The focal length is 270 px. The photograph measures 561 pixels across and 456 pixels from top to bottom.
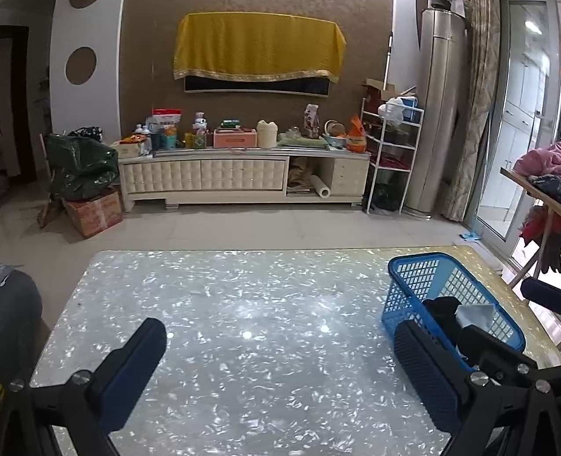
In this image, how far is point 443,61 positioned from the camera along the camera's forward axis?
54.98 inches

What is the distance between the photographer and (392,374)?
365 mm

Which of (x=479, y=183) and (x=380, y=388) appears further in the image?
(x=479, y=183)

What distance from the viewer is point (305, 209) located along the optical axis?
6.003 ft

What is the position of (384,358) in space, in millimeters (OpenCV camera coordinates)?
(178, 221, 395)

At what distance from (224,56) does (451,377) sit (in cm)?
192.3

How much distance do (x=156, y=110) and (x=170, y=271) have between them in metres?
1.316

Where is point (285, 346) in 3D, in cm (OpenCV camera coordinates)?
(0.9, 19.5, 41.5)

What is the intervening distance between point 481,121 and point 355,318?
6.461ft

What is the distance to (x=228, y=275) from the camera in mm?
563

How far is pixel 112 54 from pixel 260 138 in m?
1.322

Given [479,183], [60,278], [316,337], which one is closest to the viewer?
[316,337]

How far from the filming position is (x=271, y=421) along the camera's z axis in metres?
0.297

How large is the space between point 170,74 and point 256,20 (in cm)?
70.3

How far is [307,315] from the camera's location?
479 millimetres

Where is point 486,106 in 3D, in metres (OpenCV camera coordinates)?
(1.524, -0.928, 1.406)

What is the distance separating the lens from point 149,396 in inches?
11.90

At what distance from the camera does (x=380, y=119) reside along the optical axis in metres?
1.626

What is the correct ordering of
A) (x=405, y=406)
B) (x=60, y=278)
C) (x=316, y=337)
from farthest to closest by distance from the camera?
1. (x=60, y=278)
2. (x=316, y=337)
3. (x=405, y=406)

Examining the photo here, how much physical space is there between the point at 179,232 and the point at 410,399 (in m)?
1.402

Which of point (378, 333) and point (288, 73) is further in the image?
point (288, 73)

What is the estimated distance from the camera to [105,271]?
0.524 metres

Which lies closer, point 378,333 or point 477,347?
point 477,347
